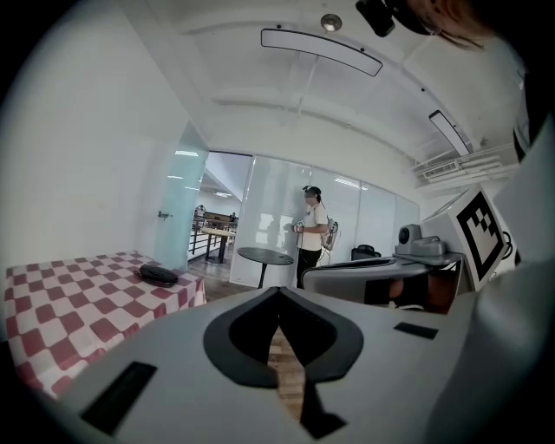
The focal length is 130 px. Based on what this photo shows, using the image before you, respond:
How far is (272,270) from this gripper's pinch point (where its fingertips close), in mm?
2266

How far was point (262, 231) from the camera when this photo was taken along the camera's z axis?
2.25 metres

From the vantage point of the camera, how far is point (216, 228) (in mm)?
3351

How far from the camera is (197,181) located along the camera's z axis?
207.1 centimetres

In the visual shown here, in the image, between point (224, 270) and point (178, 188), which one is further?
point (224, 270)

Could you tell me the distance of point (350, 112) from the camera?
6.224ft

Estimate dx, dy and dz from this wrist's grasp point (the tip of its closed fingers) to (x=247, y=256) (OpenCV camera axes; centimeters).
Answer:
(-37.0, 34.9, 144.2)

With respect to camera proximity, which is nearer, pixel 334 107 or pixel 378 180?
pixel 334 107

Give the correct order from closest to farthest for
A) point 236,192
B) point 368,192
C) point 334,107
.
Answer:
point 334,107 < point 368,192 < point 236,192

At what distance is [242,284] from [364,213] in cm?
273.4

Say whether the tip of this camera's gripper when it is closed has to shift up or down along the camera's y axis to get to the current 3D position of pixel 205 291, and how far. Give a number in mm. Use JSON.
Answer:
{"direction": "down", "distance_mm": 962}

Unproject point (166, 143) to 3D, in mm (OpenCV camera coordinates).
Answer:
(-1332, -959, 1144)

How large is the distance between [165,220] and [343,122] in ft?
11.76

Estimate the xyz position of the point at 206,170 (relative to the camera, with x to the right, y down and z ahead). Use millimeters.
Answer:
(-1630, -1229, 2707)

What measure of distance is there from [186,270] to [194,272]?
178mm

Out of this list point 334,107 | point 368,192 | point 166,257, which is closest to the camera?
point 166,257

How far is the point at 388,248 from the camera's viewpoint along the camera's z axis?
7.942ft

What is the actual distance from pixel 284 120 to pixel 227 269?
3399 millimetres

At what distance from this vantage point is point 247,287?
7.074 feet

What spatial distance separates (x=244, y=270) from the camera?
7.254 feet

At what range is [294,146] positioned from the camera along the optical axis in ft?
7.39

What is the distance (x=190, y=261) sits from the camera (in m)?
2.61

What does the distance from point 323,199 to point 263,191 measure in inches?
43.17

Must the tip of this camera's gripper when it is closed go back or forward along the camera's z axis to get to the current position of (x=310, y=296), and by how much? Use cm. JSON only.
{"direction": "back", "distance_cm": 2.3}

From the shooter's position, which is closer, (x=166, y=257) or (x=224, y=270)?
(x=166, y=257)

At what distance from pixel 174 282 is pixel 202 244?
3.27m

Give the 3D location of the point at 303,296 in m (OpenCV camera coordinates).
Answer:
(0.019, 0.053, 0.087)
